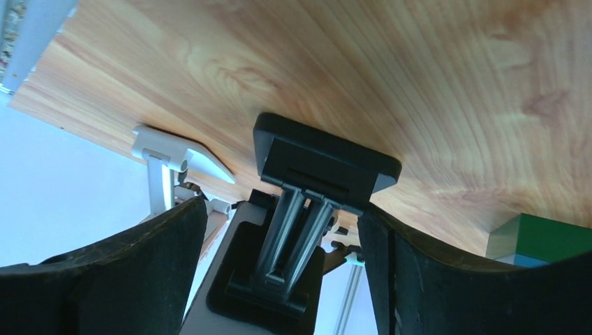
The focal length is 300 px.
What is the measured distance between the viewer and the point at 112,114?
0.247 meters

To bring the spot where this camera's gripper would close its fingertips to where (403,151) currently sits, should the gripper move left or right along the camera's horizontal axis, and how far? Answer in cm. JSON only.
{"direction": "right", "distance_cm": 5.1}

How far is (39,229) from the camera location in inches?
19.16

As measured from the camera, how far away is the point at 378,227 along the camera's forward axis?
0.347 feet

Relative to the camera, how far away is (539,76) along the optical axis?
0.207 feet

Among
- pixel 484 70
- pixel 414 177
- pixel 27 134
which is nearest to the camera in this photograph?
pixel 484 70

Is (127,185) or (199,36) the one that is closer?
(199,36)

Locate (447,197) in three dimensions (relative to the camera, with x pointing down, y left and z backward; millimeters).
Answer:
(16, -80, -156)

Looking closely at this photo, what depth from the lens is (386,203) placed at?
214mm

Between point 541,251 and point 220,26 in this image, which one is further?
point 541,251

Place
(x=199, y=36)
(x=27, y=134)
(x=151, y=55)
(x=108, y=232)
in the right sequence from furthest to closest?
1. (x=108, y=232)
2. (x=27, y=134)
3. (x=151, y=55)
4. (x=199, y=36)

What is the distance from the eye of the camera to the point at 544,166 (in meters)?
0.095

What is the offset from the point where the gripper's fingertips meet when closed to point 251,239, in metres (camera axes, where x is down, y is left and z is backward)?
(0.034, 0.023, -0.062)

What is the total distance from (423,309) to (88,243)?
627 mm

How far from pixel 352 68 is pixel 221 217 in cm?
27.0

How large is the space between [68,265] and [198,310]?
0.423 ft

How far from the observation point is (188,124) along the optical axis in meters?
0.197

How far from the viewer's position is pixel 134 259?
0.081 m

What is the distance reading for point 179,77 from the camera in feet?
0.424

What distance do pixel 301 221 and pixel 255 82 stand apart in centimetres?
7.0

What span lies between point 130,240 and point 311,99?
74mm

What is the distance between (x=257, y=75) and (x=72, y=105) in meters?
0.249

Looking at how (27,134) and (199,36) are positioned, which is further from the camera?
(27,134)

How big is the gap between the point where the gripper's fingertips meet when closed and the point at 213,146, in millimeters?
104

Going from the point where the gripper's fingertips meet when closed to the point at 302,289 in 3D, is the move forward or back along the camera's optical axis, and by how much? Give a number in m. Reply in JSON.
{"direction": "forward", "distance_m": 0.036}

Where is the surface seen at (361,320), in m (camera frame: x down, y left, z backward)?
(0.584, -0.260, -1.121)

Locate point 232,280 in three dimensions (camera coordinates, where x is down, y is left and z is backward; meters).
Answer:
(0.070, 0.037, -0.180)
